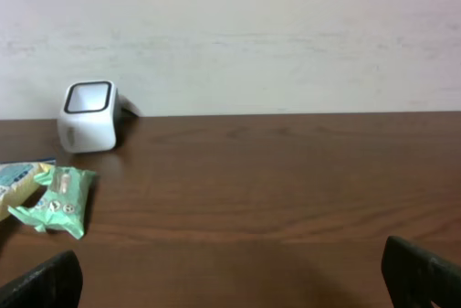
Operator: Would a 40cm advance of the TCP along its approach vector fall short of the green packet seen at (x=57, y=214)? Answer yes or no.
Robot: No.
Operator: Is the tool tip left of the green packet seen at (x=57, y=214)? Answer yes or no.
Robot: No.
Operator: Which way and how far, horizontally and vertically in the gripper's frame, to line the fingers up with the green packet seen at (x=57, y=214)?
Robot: 18.5cm to the left, 11.5cm down.
